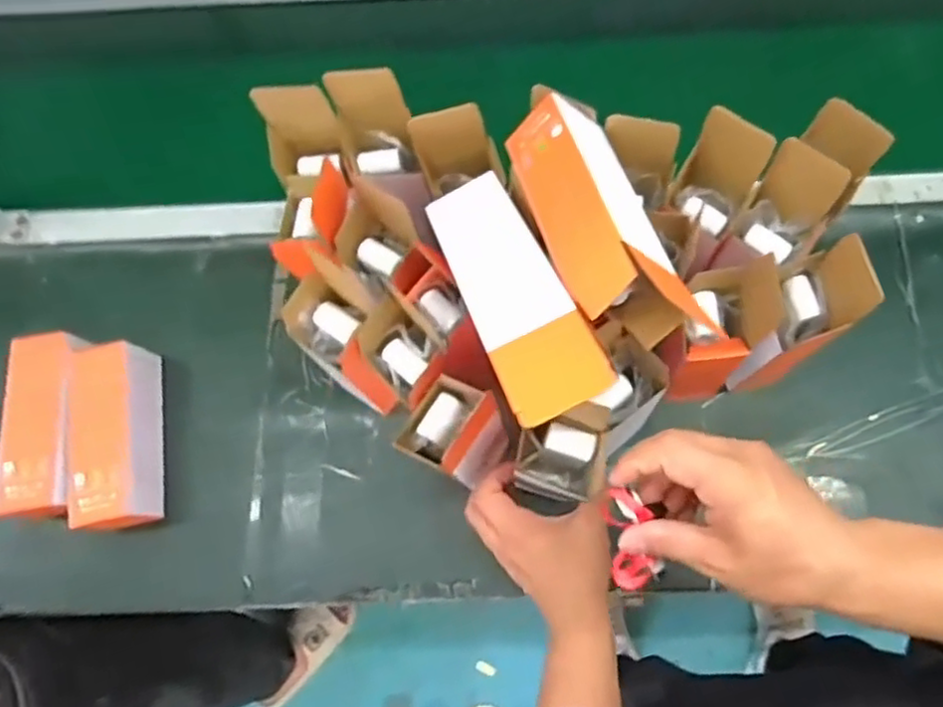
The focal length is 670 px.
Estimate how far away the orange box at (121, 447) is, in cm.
69.5
